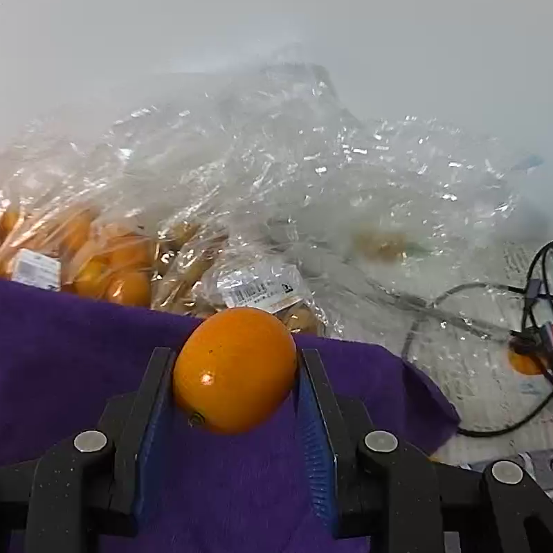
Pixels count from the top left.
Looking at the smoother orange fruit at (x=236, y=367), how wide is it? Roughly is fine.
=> Roughly 28 mm
